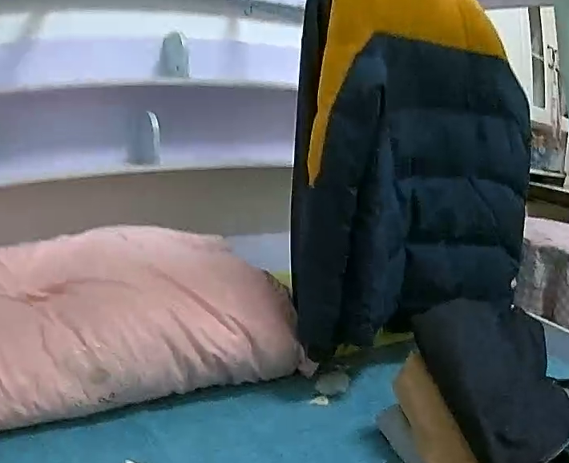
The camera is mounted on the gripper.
Tell me how far into the scene the spot at [340, 160] sits, measured from the camera. Roughly is fine. -> Its depth is about 75 cm.
what depth is the spot at [102, 103] at
Roughly is fine. -> The camera is 124 cm from the spot at [102, 103].
The spot at [423, 136] to the spot at [279, 128], how far? Roughly is fine. -> Looks like 72 cm.
Estimate depth: the spot at [279, 128]. Roughly is fine. -> Its depth is about 154 cm.
Need to know if the spot at [44, 209] is further from the camera than the spot at [423, 136]. (yes/no) -> Yes
Distance of the spot at [335, 22] from camera < 150 cm? (yes/no) -> Yes
